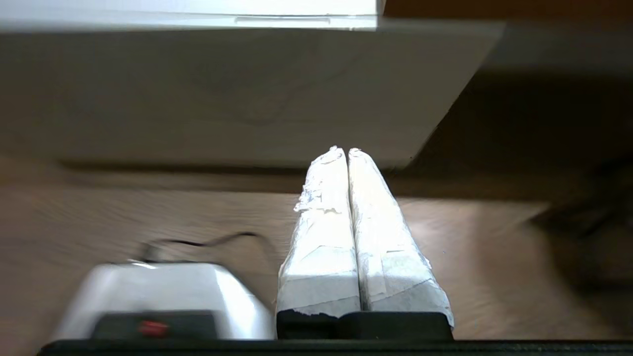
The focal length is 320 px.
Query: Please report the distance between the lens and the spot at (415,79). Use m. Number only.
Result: 0.499
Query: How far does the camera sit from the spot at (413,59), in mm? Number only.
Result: 453
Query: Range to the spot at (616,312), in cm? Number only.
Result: 83.3
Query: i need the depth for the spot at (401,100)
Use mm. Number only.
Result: 557
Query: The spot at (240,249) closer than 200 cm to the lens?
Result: Yes.
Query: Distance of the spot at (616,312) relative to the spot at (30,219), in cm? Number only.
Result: 166.6
